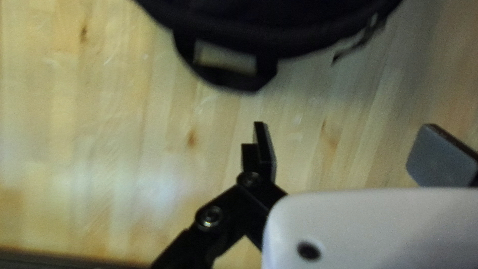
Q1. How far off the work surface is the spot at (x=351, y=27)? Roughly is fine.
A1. ~124 millimeters.

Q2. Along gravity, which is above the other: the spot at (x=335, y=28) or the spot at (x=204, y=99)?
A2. The spot at (x=335, y=28).

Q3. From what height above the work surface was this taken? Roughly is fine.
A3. ~325 millimeters.

